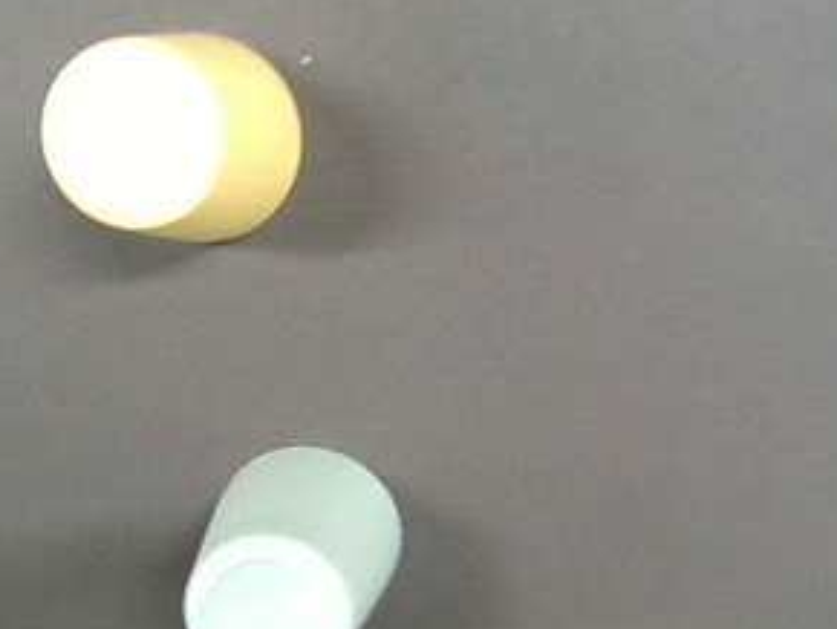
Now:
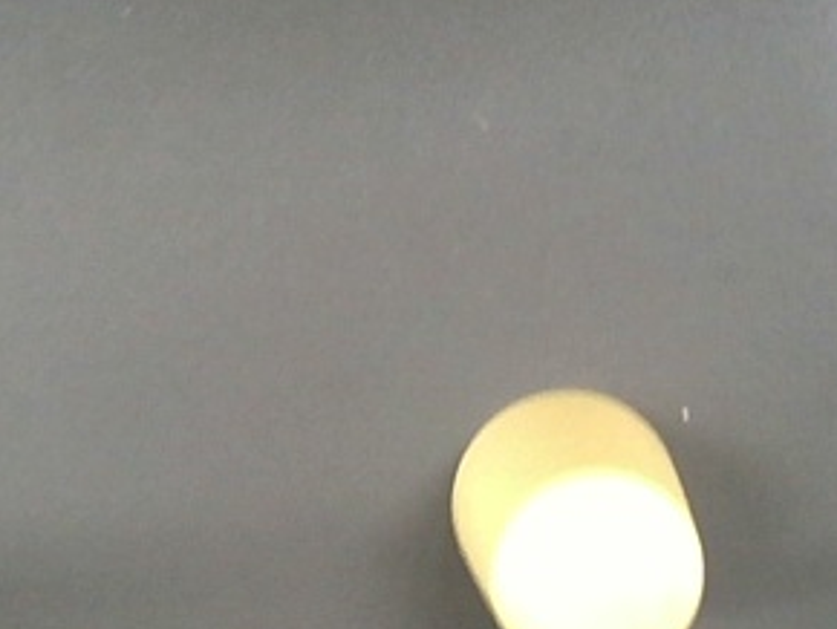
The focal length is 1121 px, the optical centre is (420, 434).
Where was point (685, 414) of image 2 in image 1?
[308, 63]
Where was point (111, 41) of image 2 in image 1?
out of view
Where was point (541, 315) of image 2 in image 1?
out of view
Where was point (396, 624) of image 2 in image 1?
[48, 243]
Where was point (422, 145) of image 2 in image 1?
out of view
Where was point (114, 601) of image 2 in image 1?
out of view
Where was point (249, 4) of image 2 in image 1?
out of view
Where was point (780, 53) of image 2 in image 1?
out of view
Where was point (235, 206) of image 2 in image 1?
out of view
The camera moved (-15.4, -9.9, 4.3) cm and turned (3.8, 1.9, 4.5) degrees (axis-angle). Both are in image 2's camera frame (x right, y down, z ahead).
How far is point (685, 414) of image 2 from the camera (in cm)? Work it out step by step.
Match in image 1: (308, 63)
Lens distortion: small
With the camera's turn undone = (308, 63) rotated by (-3.8, -1.9, -4.5) degrees = (247, 154)
Disparity in x = 247 − 685 = -438 px
Pixels from centre = 247 − 420 = -173 px
Depth = (focal length × move right − pixels from centre × move ahead) / disparity = (1121 × (-15.4) − (-173) × 4.3) / (-438) = (-17263.4 − (-743.9)) / (-438) = -16519.5 / (-438) = 37.7 cm
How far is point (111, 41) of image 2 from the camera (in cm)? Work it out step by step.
Match in image 1: out of view, so can't triangulate
Depth by eye ≈ 35.0 cm
